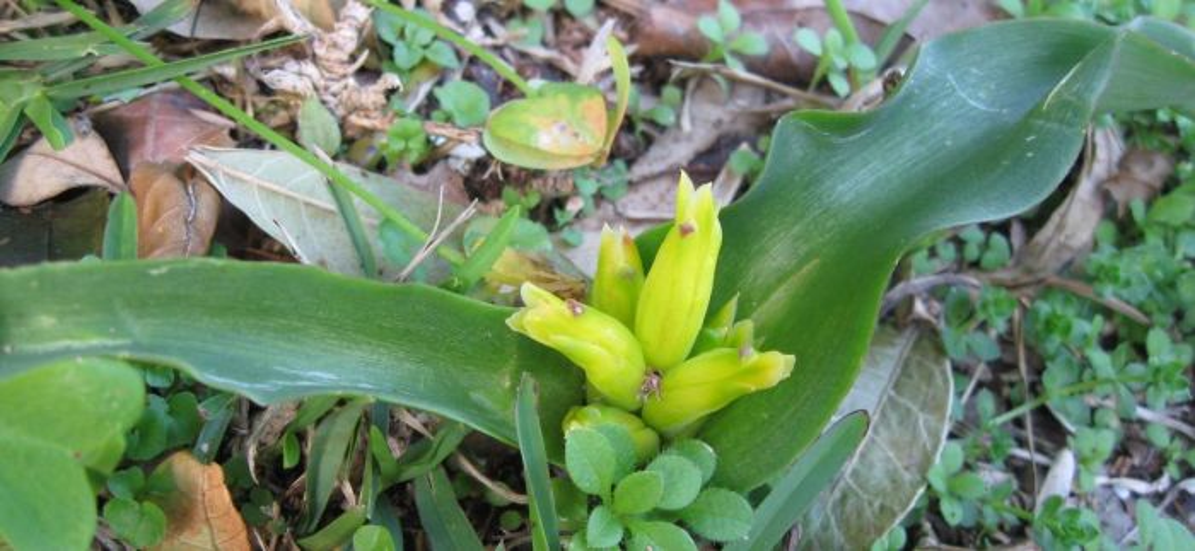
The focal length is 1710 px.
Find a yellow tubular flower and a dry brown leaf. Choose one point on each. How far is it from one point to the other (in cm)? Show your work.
Yellow tubular flower: at (680, 280), depth ≈ 23.1 cm
Dry brown leaf: at (1074, 210), depth ≈ 30.5 cm
Difference in the image plane ≈ 7.5 cm
Depth difference = 30.5 - 23.1 = 7.4 cm
Straight-line distance = √(difference in the image plane² + depth difference²) = √(7.5² + 7.4²) = 10.5 cm
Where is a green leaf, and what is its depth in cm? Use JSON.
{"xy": [156, 70], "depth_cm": 25.7}
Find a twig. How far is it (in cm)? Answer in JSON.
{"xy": [758, 82], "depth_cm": 30.4}
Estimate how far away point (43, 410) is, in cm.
20.4
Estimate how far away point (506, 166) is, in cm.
28.5
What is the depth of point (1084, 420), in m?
0.291
